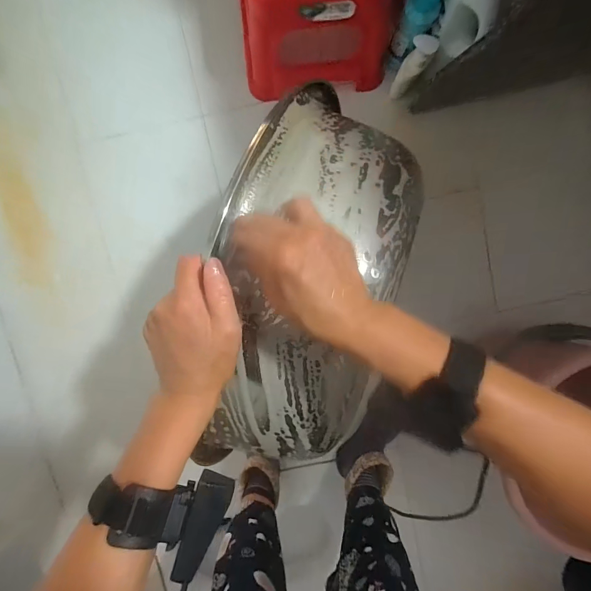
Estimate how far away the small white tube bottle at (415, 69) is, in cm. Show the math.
Edge pixels: (430, 35), (398, 99)
True size ≈ 14.7 cm
Apparent size = √((430 - 398)² + (99 - 35)²) = 72 px
Focal length ≈ 350 px
Distance from the camera = focal length × true size / apparent size = 350 × 14.7 / 72 = 71.5 cm
